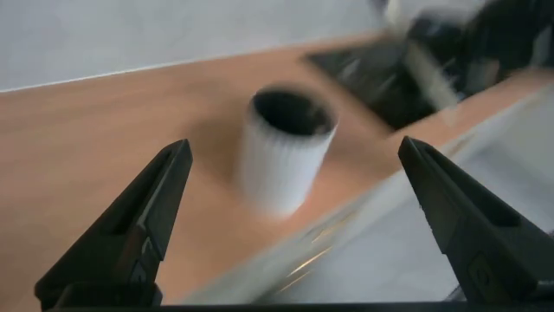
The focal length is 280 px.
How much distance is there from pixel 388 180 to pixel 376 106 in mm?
331

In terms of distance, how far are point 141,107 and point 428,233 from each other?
1.612 metres

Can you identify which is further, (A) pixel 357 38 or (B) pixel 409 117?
(A) pixel 357 38

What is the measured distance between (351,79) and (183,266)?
81.8 centimetres

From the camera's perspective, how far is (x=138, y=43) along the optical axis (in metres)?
0.716

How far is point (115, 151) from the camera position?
581mm

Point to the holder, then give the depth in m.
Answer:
(281, 156), 0.408 m

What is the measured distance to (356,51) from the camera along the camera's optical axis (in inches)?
45.23

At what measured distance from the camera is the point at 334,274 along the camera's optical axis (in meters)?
1.314

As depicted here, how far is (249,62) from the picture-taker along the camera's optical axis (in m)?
0.924

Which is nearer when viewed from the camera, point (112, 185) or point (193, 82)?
point (112, 185)

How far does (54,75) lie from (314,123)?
62.7 centimetres

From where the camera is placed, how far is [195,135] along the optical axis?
0.654 m

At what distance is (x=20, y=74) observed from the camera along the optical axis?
2.024 feet

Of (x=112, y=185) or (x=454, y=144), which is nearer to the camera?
(x=112, y=185)

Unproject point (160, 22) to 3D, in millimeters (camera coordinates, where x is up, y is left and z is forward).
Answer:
(348, 290, 710)

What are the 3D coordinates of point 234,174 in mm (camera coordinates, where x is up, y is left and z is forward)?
(-31, 86, 599)

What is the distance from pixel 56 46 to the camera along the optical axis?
617 mm
